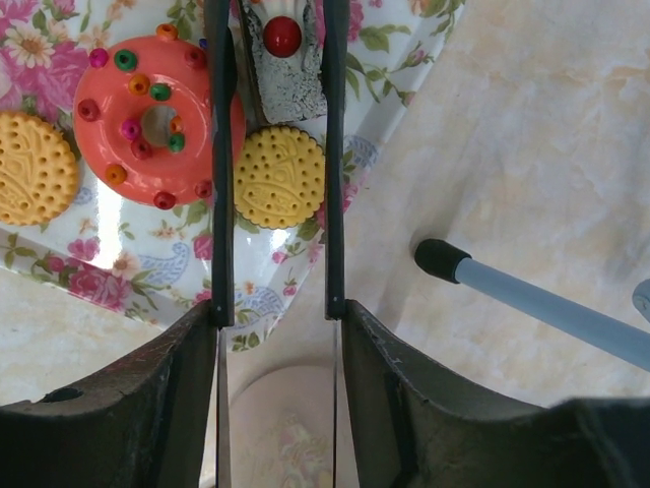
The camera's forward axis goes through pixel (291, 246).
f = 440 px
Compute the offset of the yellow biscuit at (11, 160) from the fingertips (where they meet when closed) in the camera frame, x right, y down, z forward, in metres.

(-0.110, -0.056, 0.029)

